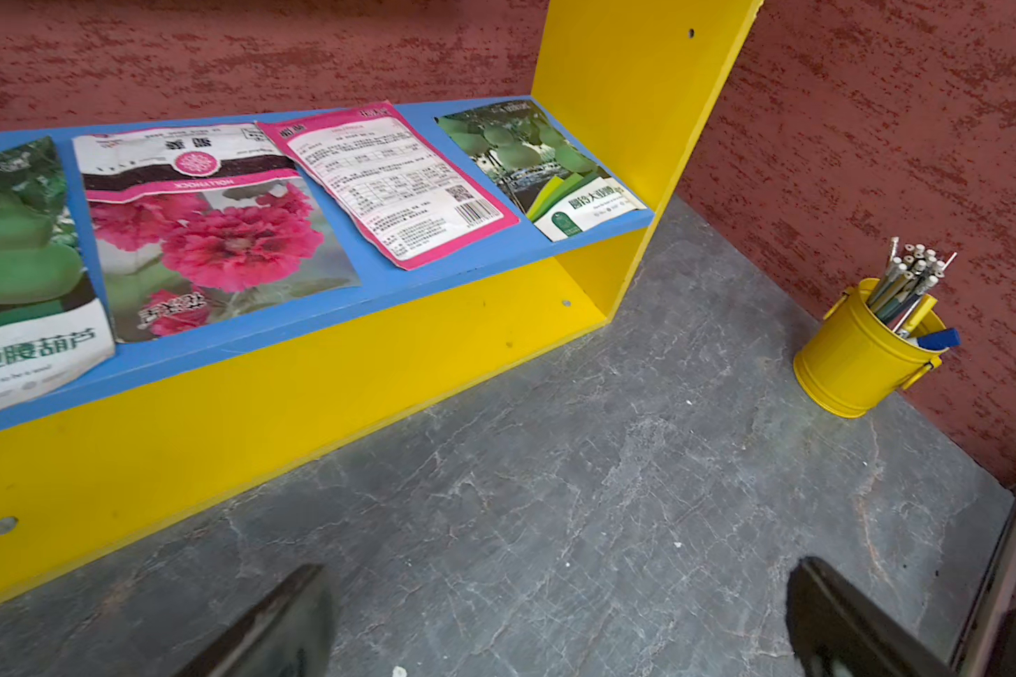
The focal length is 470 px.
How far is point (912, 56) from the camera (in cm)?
52.8
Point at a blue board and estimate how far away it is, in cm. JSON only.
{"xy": [147, 362], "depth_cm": 21.6}
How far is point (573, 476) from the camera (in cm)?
39.5
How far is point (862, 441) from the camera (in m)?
0.508
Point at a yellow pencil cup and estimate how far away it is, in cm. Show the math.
Position in the image: (855, 362)
Opposite edges: (810, 396), (889, 330)
Size in the image = sqrt((889 - 810)^2 + (396 - 330)^2) = 103 px
Actual size: about 10.9 cm
Distance = focal length * actual size / size in the image = 470 * 10.9 / 103 = 49.7 cm
